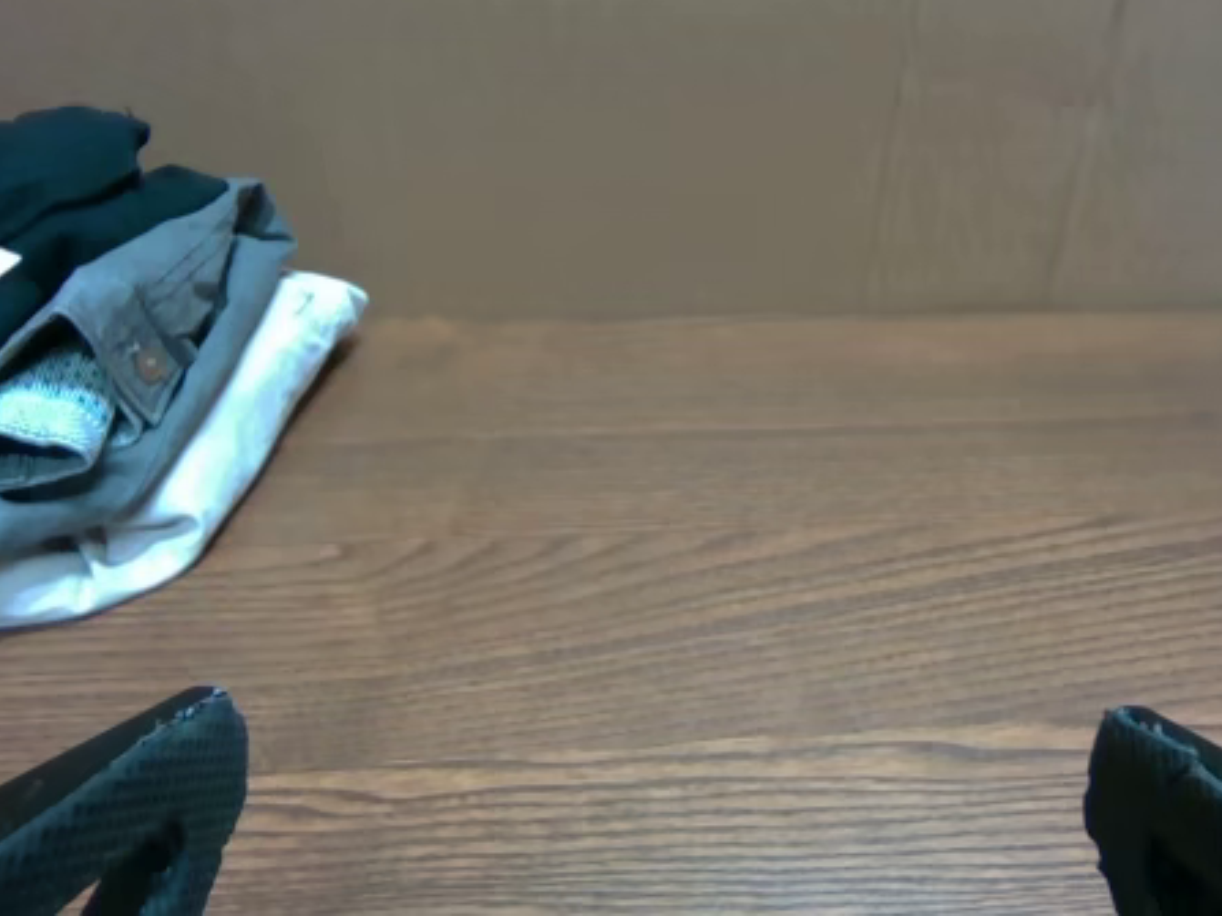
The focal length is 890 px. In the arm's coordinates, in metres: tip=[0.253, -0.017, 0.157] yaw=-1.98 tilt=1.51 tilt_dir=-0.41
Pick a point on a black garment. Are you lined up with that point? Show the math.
Black garment: at (77, 233)
Where the gripper would land if it went straight down: below the picture
Error right in the picture ~ -0.248 m
Error up in the picture ~ 0.293 m
Picture right, in the arm's axes = (cos(yaw), sin(yaw)) = (cos(-1.98), sin(-1.98)) = (-0.398, -0.917)
Picture up, in the arm's axes = (-sin(yaw), cos(yaw)) = (0.917, -0.398)
Move = error right * picture right + error up * picture up = -0.248 * (-0.398, -0.917) + 0.293 * (0.917, -0.398) = (0.367, 0.111) m
Goal = tip + move = (0.253, -0.017) + (0.367, 0.111) = (0.620, 0.094) m
Length of the move = sqrt(0.367**2 + 0.111**2) = 0.383 m
Lined up (within 0.02 m)? 0.383 >= 0.02, so no
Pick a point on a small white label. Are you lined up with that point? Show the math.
Small white label: at (4, 258)
Where the gripper would land if it went straight down: below the picture
Error right in the picture ~ -0.259 m
Error up in the picture ~ 0.264 m
Picture right, in the arm's axes = (cos(yaw), sin(yaw)) = (cos(-1.98), sin(-1.98)) = (-0.398, -0.917)
Picture up, in the arm's axes = (-sin(yaw), cos(yaw)) = (0.917, -0.398)
Move = error right * picture right + error up * picture up = -0.259 * (-0.398, -0.917) + 0.264 * (0.917, -0.398) = (0.345, 0.132) m
Goal = tip + move = (0.253, -0.017) + (0.345, 0.132) = (0.598, 0.115) m
Length of the move = sqrt(0.345**2 + 0.132**2) = 0.369 m
Lined up (within 0.02 m)? 0.369 >= 0.02, so no
